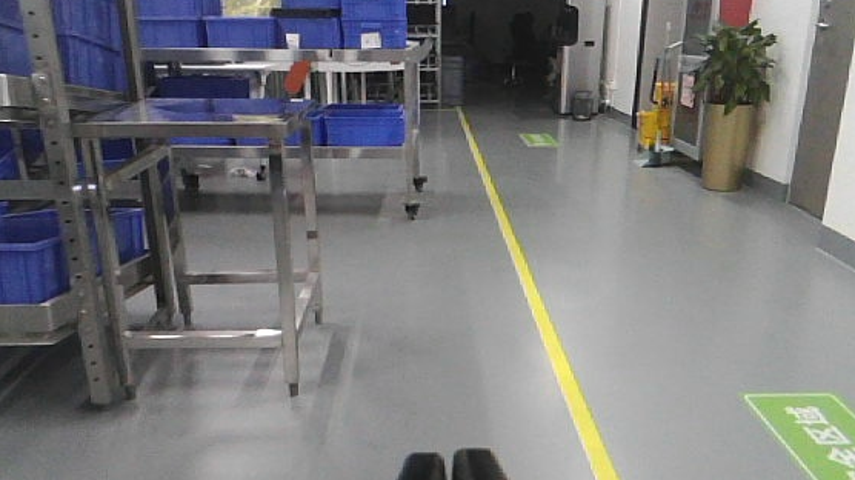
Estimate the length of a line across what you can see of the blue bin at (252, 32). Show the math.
True size ≈ 36.2 cm
Endpoints: (206, 32), (279, 32)
Size in the image = 279 - 206 = 73 px
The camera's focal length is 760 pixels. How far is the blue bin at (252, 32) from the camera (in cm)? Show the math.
Depth = focal length * true size / size in the image = 760 * 36.2 / 73 = 376.9 cm
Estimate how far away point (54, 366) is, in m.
2.37
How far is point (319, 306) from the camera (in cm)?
269.8
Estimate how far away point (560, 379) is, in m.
2.29
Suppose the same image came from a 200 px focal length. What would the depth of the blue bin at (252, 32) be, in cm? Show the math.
Depth = focal length * true size / size in the image = 200 * 36.2 / 73 = 99.2 cm
